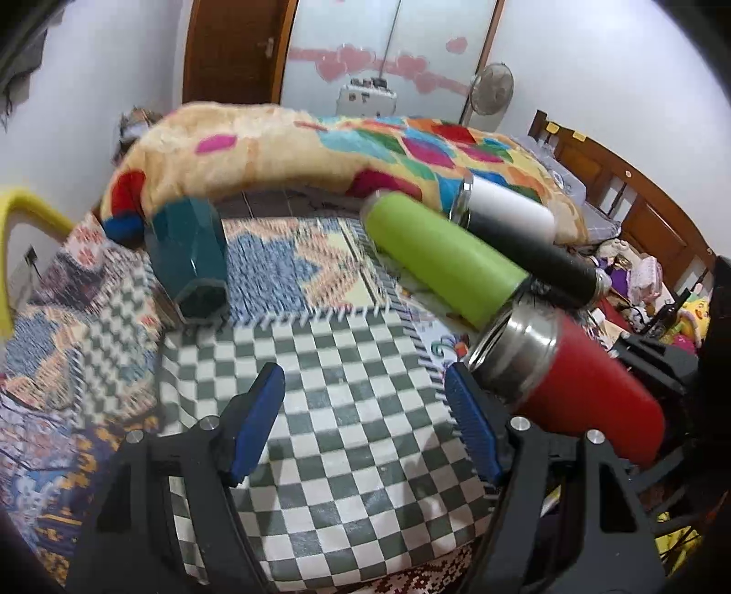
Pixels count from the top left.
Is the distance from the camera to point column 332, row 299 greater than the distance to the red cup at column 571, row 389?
yes
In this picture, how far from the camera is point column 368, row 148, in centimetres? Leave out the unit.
54.8
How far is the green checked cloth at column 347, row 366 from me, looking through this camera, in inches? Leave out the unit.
7.5
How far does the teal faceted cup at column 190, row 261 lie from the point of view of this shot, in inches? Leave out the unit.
6.3
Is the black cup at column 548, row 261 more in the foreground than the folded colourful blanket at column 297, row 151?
yes
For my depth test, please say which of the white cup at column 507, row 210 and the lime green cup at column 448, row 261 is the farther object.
white cup
